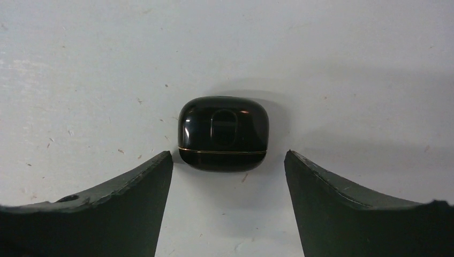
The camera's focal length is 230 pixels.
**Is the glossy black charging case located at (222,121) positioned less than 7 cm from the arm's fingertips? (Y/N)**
Y

